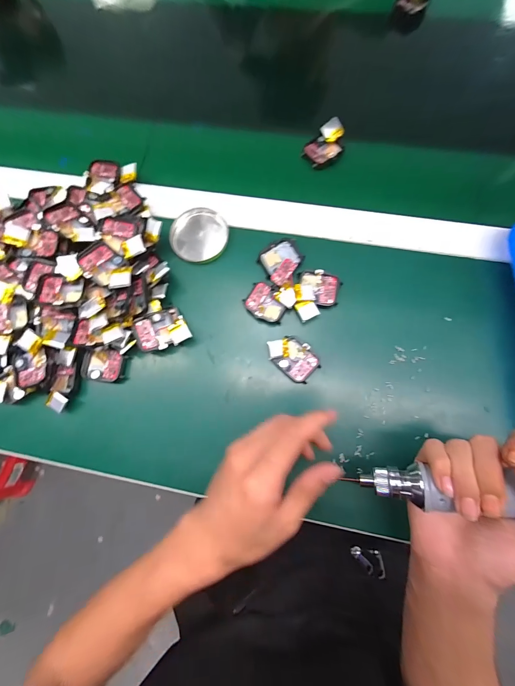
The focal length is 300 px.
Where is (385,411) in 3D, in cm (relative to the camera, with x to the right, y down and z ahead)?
(13.0, 7.0, 30.1)

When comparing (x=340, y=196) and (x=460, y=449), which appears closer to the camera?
(x=460, y=449)

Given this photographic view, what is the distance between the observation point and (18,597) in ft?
3.185

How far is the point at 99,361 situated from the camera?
0.325 m

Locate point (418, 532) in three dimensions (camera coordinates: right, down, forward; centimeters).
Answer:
(13.1, 15.4, 24.1)

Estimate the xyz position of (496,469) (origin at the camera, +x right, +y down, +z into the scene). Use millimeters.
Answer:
(161, 85, 199)

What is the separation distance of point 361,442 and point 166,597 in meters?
0.211

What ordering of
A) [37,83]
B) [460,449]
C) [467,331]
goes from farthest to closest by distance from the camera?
[37,83] → [467,331] → [460,449]

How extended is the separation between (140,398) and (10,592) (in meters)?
1.215

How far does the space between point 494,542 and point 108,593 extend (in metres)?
0.315

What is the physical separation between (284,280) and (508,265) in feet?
0.748

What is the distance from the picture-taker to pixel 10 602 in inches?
38.19

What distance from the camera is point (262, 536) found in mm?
213

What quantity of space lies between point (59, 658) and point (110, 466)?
0.511 feet

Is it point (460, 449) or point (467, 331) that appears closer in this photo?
point (460, 449)

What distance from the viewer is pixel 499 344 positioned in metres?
0.290

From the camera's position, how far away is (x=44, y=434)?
12.62 inches

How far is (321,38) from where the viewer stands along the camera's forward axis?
641 millimetres

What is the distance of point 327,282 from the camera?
0.321 metres

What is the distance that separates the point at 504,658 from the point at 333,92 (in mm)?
1167

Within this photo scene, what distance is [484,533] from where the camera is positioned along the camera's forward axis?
21.2 centimetres

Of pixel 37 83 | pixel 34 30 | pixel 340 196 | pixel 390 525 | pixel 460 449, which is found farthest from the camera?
pixel 37 83

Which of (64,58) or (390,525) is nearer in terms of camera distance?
(390,525)
